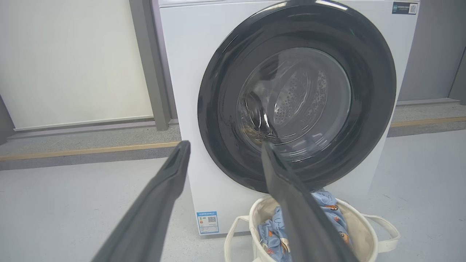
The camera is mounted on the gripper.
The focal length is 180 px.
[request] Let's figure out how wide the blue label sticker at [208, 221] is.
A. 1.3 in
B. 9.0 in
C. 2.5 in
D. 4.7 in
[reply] C
